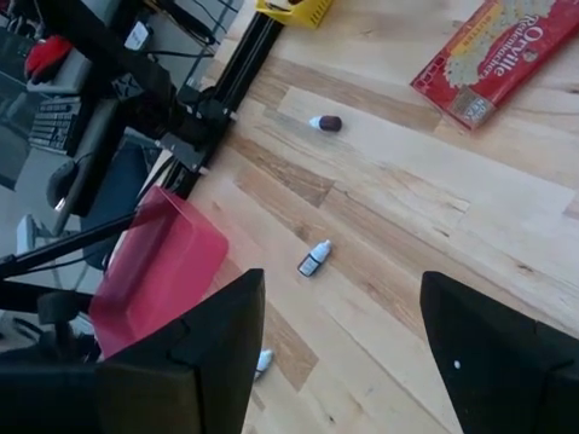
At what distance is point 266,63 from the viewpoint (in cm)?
67.6

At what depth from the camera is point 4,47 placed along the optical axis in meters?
2.622

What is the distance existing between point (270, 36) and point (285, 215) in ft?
1.117

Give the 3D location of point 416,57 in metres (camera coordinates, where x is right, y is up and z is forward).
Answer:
(0.149, 0.188, 0.456)

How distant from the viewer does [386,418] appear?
1.154 ft

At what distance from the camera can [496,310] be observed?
0.079 metres

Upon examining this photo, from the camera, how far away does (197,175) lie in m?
0.701

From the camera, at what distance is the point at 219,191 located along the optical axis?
65.1 centimetres

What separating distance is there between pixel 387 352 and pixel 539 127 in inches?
9.74

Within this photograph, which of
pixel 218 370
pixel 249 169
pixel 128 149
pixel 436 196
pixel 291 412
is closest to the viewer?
pixel 218 370

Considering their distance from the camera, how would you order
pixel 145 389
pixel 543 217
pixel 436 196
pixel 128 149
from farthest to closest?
pixel 128 149
pixel 436 196
pixel 543 217
pixel 145 389

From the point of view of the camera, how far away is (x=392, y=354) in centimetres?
36.7

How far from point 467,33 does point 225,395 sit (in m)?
0.443

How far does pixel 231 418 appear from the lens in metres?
0.078

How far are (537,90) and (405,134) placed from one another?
0.432ft

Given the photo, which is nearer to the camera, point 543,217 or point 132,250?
point 543,217

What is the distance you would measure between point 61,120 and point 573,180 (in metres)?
1.179

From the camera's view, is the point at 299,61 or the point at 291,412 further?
the point at 299,61

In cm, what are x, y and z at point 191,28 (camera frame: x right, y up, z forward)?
(-39.0, 75.5, 159.6)

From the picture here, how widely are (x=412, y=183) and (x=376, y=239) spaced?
71mm

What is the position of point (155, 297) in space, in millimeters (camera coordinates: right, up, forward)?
(-224, -136, 671)

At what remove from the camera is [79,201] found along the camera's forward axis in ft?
3.132

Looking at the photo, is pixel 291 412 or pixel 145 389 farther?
pixel 291 412
